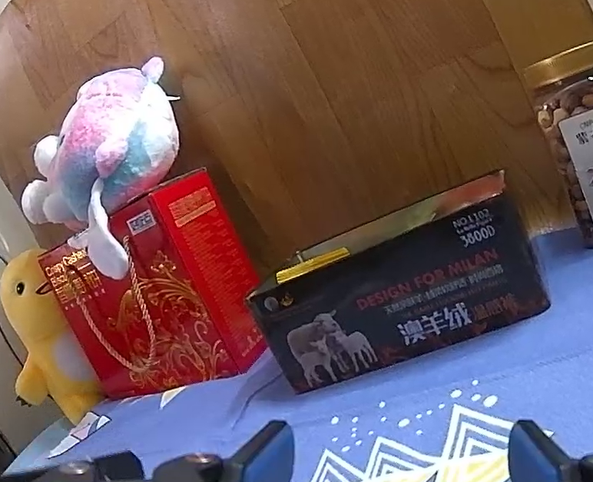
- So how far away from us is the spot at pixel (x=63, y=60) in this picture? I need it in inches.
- 25.7 inches
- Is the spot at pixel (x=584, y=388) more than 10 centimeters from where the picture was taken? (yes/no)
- Yes
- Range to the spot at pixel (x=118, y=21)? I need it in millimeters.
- 607 millimeters
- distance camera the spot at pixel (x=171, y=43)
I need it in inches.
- 23.3 inches
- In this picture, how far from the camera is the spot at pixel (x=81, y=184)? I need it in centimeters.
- 51.4 centimeters
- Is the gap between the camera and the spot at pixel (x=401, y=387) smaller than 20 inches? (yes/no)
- Yes
